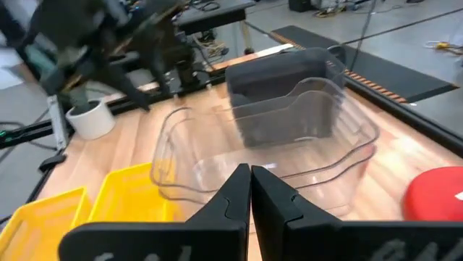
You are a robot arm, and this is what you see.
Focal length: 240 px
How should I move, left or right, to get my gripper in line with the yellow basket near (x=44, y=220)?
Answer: Left
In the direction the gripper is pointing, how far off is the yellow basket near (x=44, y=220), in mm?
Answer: Roughly 218 mm
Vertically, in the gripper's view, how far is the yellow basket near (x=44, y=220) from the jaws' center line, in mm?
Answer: Down 220 mm
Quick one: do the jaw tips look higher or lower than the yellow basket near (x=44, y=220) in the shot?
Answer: Higher
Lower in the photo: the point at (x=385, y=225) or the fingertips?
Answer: The point at (x=385, y=225)
